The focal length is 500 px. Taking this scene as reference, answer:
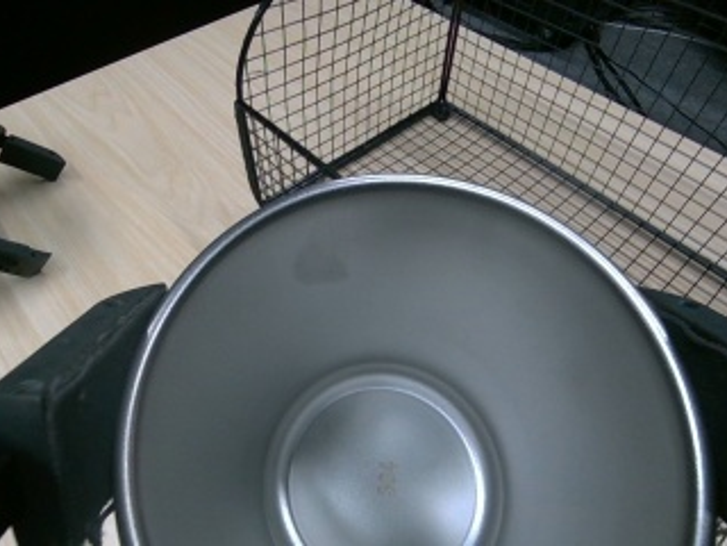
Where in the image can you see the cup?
(412, 376)

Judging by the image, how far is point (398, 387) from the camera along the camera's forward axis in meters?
0.093

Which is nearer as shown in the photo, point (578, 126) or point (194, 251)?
point (194, 251)

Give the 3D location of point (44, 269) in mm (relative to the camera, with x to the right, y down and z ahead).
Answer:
(-223, -2, 336)

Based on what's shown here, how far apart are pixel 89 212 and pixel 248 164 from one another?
5.55 inches

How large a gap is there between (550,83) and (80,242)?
433mm

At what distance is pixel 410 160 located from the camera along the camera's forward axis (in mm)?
402

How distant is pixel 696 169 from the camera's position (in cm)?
40.3

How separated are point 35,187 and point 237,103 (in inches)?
8.36

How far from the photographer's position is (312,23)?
20.99 inches

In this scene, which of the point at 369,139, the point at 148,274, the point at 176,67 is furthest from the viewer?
the point at 176,67

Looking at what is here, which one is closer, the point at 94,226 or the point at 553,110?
the point at 94,226

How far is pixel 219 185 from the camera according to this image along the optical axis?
386mm

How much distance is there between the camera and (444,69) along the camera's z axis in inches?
16.65

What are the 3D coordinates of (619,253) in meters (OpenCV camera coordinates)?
(0.179, -0.014, 0.352)

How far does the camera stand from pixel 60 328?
0.309 metres

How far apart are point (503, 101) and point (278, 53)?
22.7 cm

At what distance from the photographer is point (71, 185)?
1.258 feet
